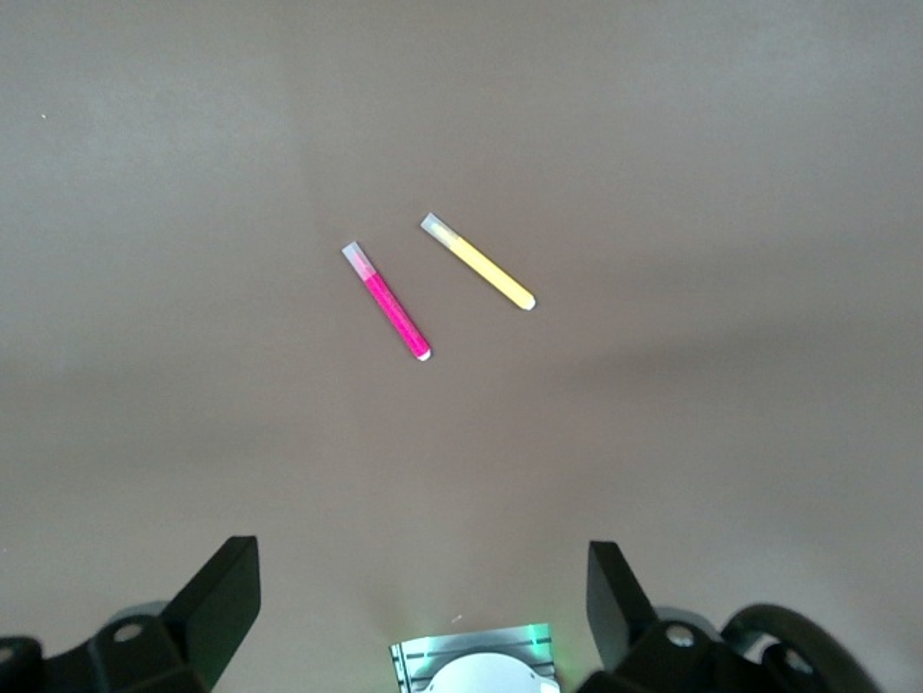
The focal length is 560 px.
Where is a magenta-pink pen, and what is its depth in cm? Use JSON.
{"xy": [354, 253], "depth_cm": 52.3}
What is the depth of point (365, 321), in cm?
54.5
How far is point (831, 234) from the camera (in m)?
0.530
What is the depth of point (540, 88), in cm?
48.6
